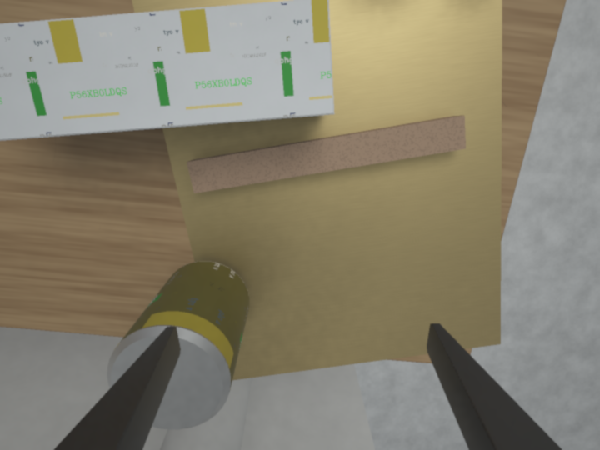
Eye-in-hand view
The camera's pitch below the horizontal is 74 deg.
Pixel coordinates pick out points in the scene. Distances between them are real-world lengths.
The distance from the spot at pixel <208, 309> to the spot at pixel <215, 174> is 10.0 cm.
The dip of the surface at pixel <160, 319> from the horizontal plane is 90 deg.
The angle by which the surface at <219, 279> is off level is 90 deg.
